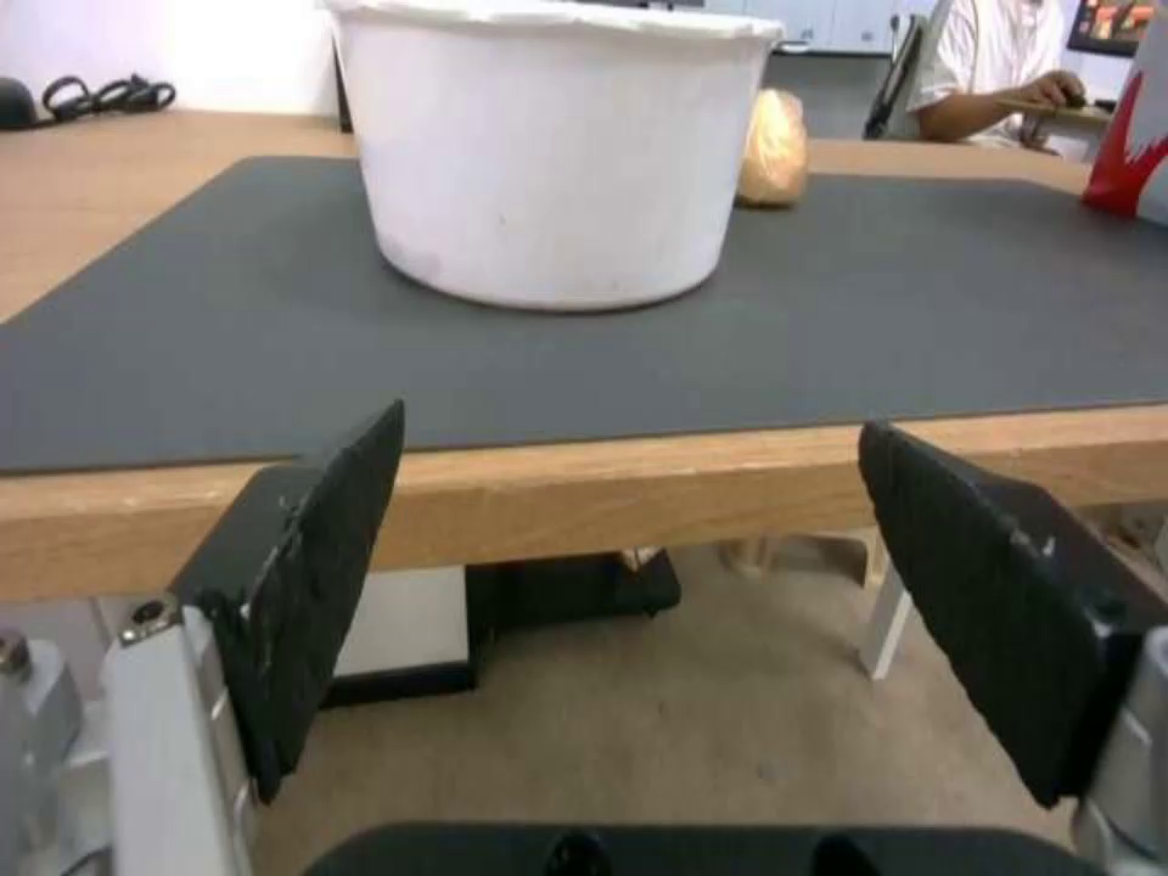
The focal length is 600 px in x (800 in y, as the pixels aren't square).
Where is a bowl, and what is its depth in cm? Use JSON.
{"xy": [549, 147], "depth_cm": 24.3}
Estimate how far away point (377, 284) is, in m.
0.303
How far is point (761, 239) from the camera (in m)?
0.422
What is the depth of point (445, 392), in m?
0.226
